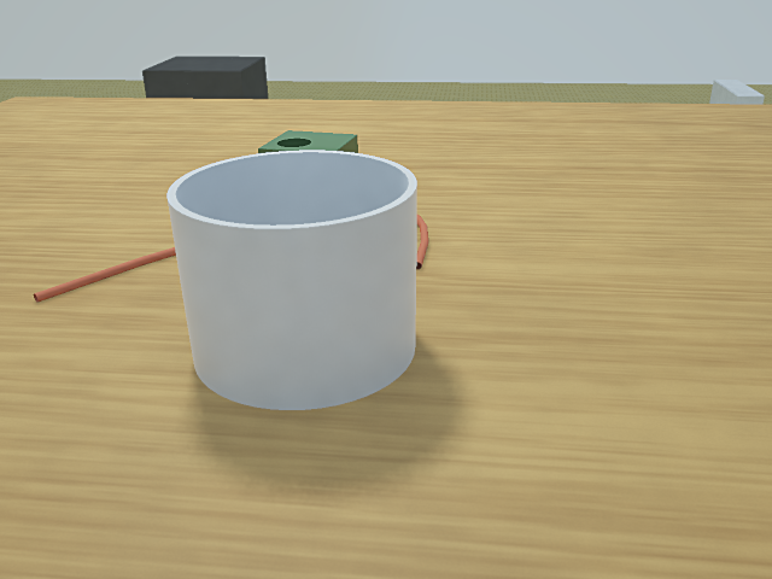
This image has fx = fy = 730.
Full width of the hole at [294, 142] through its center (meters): 0.028 metres
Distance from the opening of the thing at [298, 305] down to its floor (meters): 0.088 metres
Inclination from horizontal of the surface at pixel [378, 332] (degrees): 90°
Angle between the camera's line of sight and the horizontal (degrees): 26°
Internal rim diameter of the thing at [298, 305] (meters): 0.110 metres
